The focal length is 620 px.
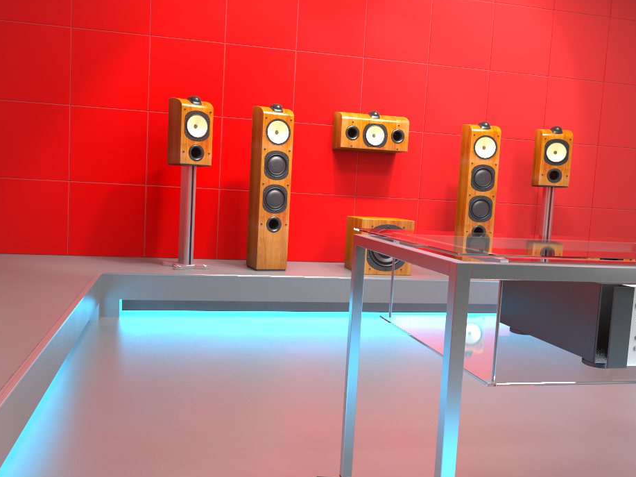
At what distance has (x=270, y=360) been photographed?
9.11ft

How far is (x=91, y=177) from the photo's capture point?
13.5 feet

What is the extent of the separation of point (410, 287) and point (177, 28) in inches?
91.9

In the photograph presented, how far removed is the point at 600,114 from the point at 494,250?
4.52 meters

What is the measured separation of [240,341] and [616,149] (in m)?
3.64

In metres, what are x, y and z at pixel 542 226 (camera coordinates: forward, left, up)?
(4.43, -1.60, 0.08)

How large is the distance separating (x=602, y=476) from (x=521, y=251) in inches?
43.2

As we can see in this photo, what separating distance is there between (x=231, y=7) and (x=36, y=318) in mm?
2768

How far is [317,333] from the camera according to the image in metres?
3.35

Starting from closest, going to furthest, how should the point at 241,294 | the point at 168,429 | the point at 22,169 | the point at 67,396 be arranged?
the point at 168,429 < the point at 67,396 < the point at 241,294 < the point at 22,169

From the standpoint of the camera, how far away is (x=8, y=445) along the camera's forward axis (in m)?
1.47

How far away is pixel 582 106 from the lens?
16.2ft

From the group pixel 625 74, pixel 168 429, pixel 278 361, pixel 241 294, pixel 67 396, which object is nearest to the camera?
pixel 168 429

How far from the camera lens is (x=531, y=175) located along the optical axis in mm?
4879

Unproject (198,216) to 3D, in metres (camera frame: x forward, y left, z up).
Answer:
(4.31, 0.84, 0.15)

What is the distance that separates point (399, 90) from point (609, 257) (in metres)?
3.72

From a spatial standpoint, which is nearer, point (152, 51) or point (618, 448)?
point (618, 448)

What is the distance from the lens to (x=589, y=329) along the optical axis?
43.9 inches

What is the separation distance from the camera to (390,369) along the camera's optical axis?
2.73 metres

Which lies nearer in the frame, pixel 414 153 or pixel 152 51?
pixel 152 51

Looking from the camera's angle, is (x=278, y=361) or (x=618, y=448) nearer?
(x=618, y=448)

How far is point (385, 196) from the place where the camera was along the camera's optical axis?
4614 millimetres

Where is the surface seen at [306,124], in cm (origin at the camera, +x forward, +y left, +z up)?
(443, 9, 82)
